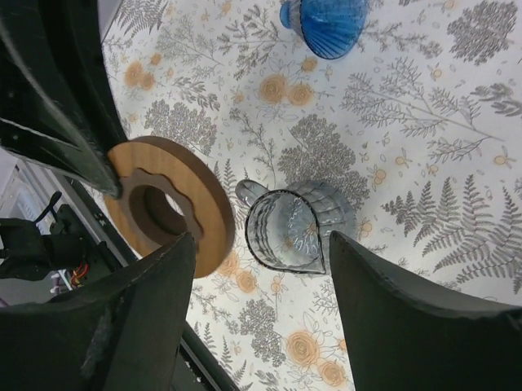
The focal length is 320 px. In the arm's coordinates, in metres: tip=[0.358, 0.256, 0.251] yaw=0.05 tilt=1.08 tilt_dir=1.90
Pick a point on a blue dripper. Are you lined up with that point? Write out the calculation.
Blue dripper: at (325, 19)
Spot straight below the gripper: (359, 241)
Error right in the image ≈ -0.016 m
Error up in the image ≈ 0.247 m
Image right, in the arm's axes = (cos(yaw), sin(yaw)) = (cos(0.05), sin(0.05)) = (0.999, 0.050)
Image up, in the arm's axes = (-sin(yaw), cos(yaw)) = (-0.050, 0.999)
Move = error right × image right + error up × image up = -0.016 × (0.999, 0.050) + 0.247 × (-0.050, 0.999) = (-0.028, 0.246) m
Target = tip + move = (0.358, 0.256) + (-0.028, 0.246) = (0.330, 0.502) m
Distance to move = √((-0.028)² + 0.246²) = 0.248 m
Lined up (within 0.02 m)? 0.248 ≥ 0.02, so no
